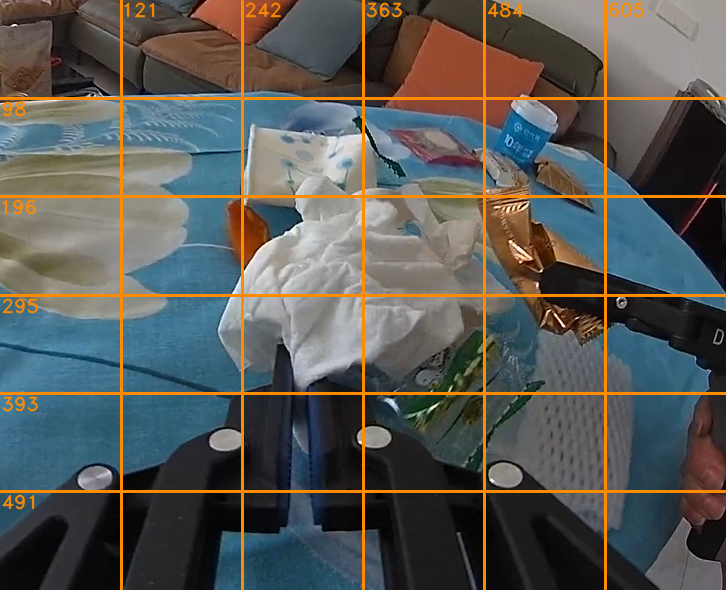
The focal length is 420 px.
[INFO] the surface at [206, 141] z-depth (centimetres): 27.9
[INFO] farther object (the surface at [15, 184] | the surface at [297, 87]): surface at [297, 87]
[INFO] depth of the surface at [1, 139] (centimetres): 19.8
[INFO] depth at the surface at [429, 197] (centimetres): 32.8
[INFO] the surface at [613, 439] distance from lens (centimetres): 21.9
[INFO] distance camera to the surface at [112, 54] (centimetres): 139.8
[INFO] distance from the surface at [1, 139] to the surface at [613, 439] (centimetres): 44.9
